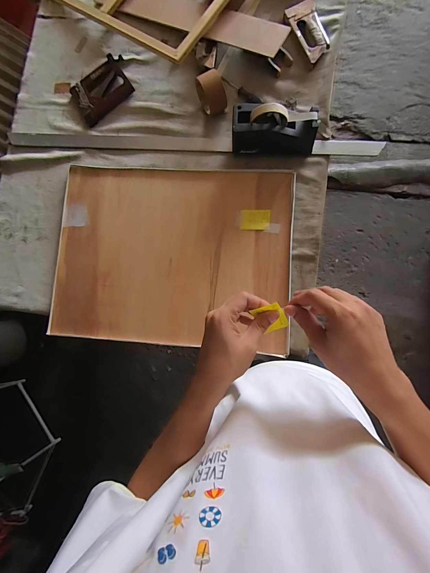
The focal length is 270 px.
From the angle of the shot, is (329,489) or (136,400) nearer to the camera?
(329,489)

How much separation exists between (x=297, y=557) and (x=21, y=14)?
94.02 inches

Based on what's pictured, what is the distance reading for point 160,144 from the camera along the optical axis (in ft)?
2.394

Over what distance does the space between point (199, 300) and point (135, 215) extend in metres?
0.280

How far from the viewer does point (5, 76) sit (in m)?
1.163

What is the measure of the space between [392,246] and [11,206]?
1634 mm

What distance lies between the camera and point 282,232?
66.7cm

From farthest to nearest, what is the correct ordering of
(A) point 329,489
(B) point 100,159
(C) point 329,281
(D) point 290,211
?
(C) point 329,281 → (B) point 100,159 → (D) point 290,211 → (A) point 329,489

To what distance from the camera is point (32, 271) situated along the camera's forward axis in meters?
0.721

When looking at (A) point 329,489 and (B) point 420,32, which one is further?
(B) point 420,32

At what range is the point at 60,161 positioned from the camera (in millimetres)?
743

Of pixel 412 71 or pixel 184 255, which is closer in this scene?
pixel 184 255

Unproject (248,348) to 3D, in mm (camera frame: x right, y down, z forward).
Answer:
(40, 75, 321)

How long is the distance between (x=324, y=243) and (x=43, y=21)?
1.405m

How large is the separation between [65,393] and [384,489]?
1.598m

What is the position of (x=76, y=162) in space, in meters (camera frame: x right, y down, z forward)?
(-0.386, -0.345, 0.739)

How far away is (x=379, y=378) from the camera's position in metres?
0.265

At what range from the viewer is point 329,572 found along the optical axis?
17.5 cm

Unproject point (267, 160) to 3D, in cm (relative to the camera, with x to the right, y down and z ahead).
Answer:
(13.8, -33.0, 69.9)

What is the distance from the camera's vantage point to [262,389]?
0.446 m

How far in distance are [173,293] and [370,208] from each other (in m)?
1.276

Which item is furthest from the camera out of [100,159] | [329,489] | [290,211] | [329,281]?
[329,281]

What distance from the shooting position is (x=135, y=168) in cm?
72.7
